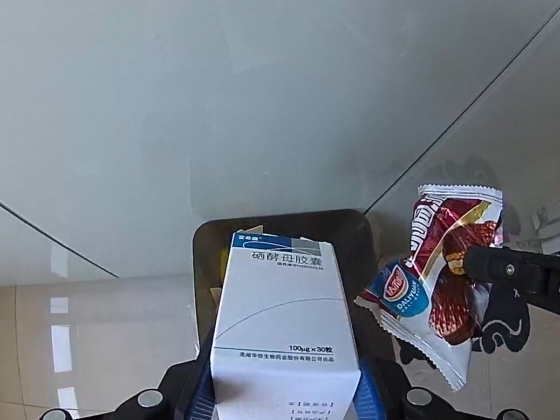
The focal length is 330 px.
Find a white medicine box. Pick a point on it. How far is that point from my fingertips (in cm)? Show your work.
Where the fingertips would meet: pixel (284, 337), depth ≈ 13.1 cm
White medicine box: pixel (283, 358), depth ≈ 9.2 cm
Ahead = object depth - fingertip depth = 9.2 - 13.1 = -3.9 cm
Right of the fingertips ≈ 0.0 cm
Down from the fingertips ≈ -0.4 cm
Straight-line distance = √(ahead² + right² + down²) = √((-3.9)² + 0.0² + (-0.4)²) = 3.9 cm
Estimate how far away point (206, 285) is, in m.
0.340
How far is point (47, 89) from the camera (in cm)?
12.3
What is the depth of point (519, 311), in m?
0.776
